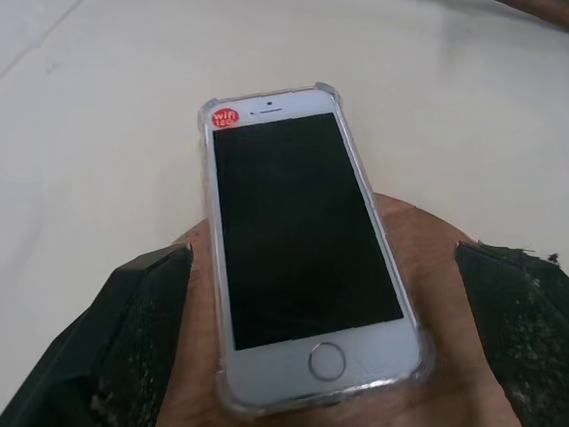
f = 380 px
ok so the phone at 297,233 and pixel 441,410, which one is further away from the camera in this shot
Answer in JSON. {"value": "phone at 297,233"}
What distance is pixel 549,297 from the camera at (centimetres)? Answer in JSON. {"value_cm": 6.5}
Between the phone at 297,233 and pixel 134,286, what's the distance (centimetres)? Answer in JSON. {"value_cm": 6.7}
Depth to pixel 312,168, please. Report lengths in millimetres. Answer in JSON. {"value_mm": 145}
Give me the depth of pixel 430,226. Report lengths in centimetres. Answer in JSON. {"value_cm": 13.8}
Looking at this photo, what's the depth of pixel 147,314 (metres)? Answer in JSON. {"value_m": 0.073}
